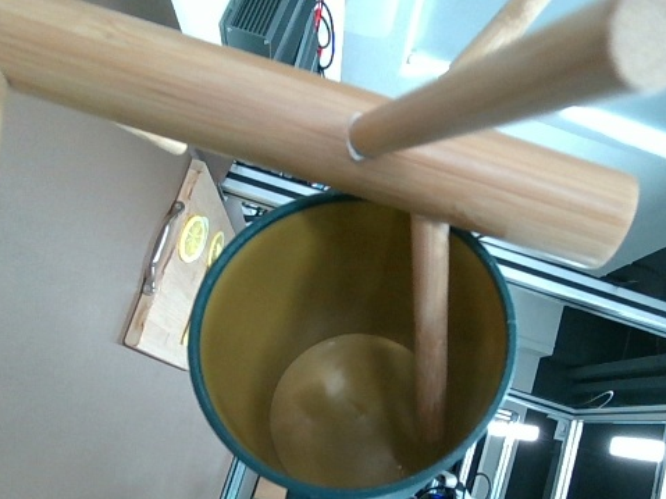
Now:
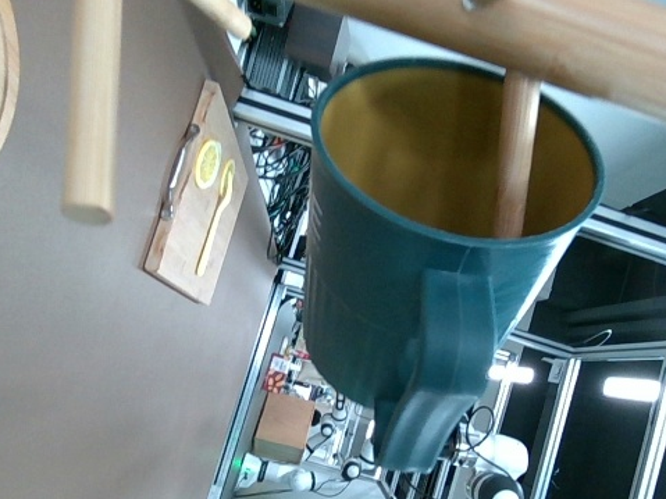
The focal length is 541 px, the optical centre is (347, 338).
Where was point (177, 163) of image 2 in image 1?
[160, 238]
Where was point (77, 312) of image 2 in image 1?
[46, 391]
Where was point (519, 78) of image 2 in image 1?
[422, 220]
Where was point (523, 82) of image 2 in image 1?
[427, 224]
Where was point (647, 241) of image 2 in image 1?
[637, 312]
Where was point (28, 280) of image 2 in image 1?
out of view
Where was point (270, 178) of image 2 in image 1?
hidden
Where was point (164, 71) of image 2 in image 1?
[147, 154]
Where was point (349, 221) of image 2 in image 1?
moved
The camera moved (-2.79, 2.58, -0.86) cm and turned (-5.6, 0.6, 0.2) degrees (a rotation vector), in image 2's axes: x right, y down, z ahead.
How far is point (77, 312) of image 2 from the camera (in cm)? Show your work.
Same point in image 1: (46, 391)
Lens distortion: small
Without the rotation = (46, 391) rotated by (5.6, -0.6, -0.2) degrees = (40, 339)
Parallax in x = 40 - 77 = -37 px
Pixels from centre = 40 - 347 = -307 px
Depth = (focal length * move right - pixels from centre * move ahead) / parallax = (541 * (-2.79) - (-307) * (-0.86)) / (-37) = (-1509.39 - 264.02) / (-37) = -1773.41 / (-37) = 47.9 cm
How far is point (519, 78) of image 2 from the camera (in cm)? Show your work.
Same point in image 1: (422, 220)
Lens distortion: small
Without the rotation = (422, 220) rotated by (5.6, -0.6, -0.2) degrees = (418, 163)
Parallax in x = 418 - 519 = -101 px
Pixels from centre = 418 - 347 = 71 px
Depth = (focal length * move right - pixels from centre * move ahead) / parallax = (541 * (-2.79) - 71 * (-0.86)) / (-101) = (-1509.39 - (-61.06)) / (-101) = -1448.33 / (-101) = 14.3 cm
